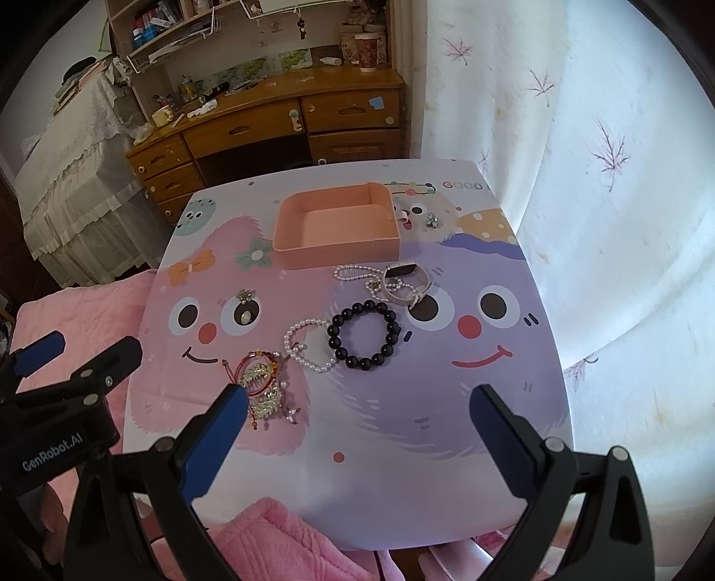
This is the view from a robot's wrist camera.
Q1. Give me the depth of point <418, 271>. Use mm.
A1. 370 mm

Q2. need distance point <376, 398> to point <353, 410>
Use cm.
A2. 3.0 cm

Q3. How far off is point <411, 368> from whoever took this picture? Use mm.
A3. 317 mm

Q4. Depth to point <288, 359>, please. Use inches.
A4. 13.1 in

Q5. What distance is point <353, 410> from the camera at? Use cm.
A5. 29.8 cm

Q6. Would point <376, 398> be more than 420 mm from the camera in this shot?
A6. no

